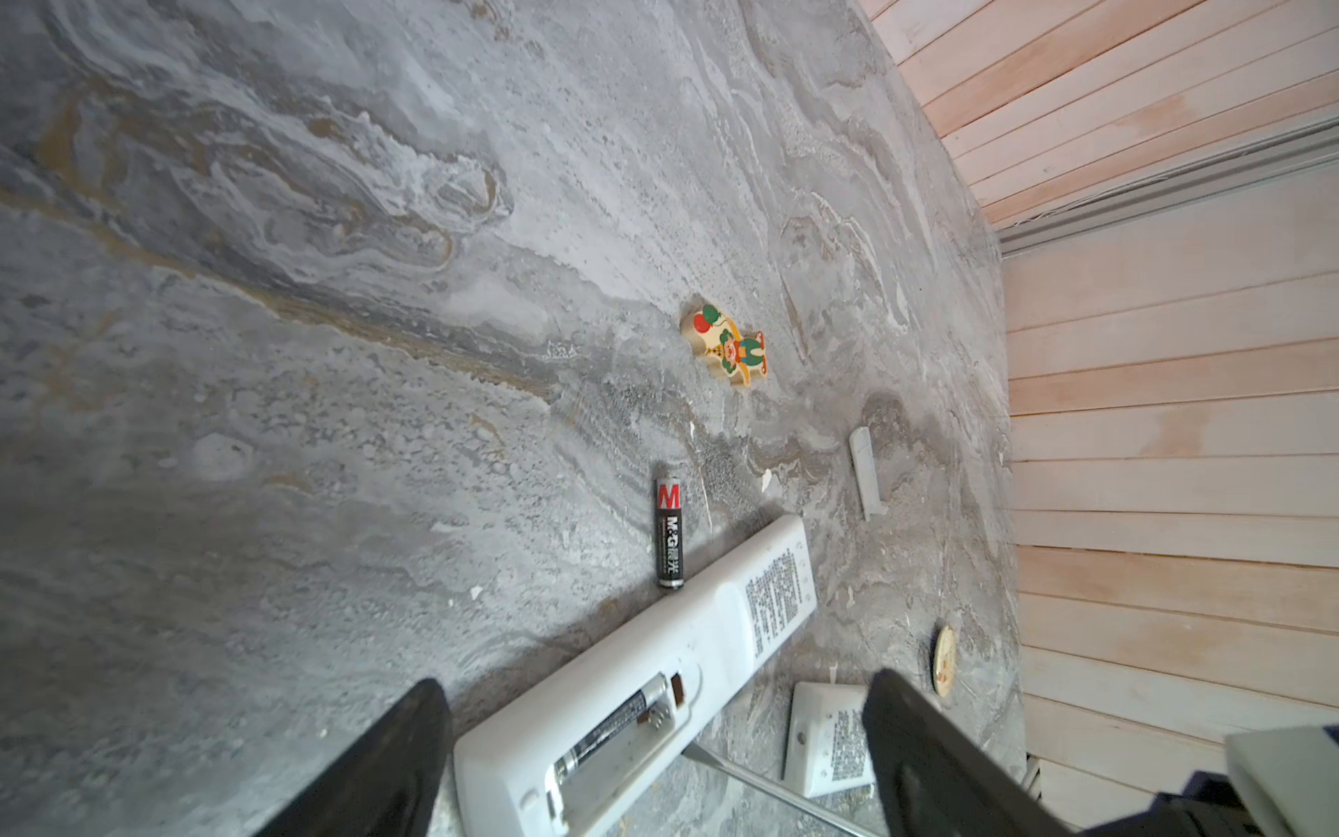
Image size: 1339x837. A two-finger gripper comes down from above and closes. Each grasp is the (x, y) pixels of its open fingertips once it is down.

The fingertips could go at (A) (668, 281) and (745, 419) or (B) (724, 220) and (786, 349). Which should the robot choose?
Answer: A

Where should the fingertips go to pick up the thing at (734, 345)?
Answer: [[718, 403], [725, 301]]

